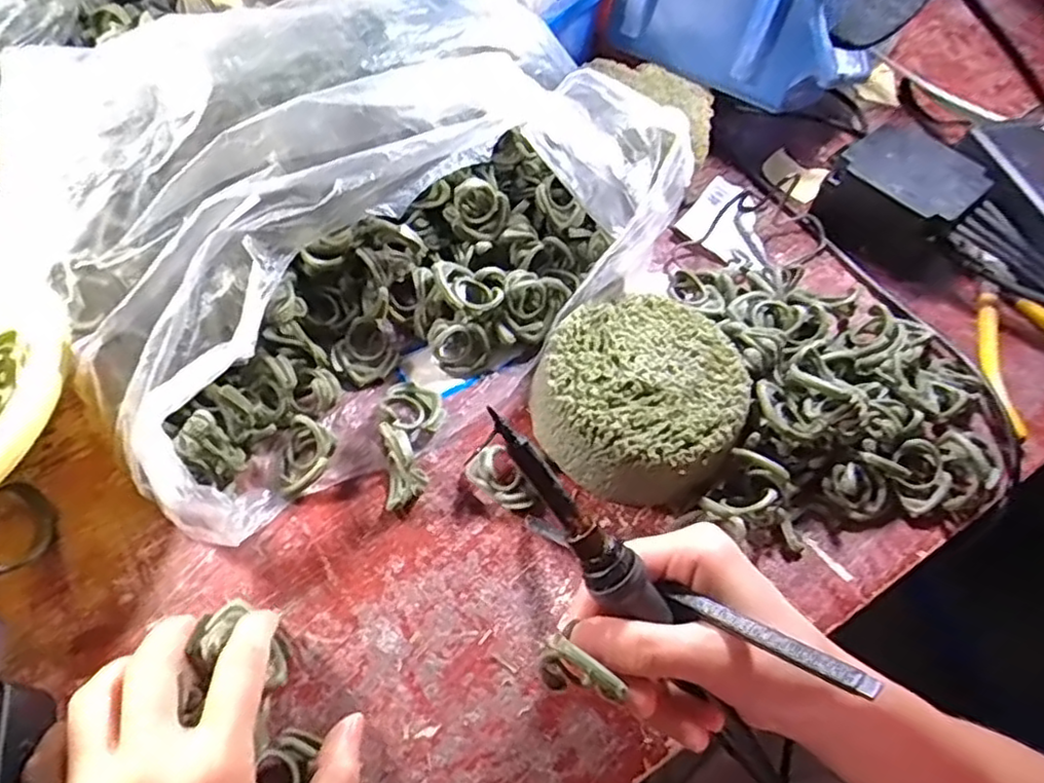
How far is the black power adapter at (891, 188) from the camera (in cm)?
45.1
